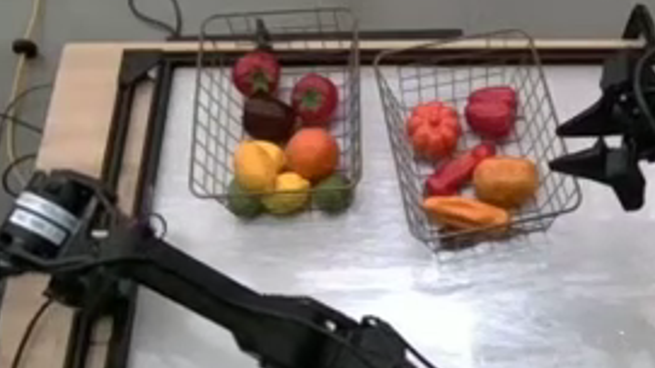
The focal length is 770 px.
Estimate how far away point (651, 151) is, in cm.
76.0
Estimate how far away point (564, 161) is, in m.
0.785
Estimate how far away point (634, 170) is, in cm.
71.3
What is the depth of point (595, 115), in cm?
82.2
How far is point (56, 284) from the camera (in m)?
0.881
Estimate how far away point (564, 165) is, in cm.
78.5
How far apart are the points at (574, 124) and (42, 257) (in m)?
0.535
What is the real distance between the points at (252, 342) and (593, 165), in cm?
37.2
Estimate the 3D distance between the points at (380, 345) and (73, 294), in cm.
35.8
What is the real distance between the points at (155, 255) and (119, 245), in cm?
3.2
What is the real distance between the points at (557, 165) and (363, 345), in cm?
30.9
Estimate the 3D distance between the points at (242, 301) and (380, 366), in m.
0.155
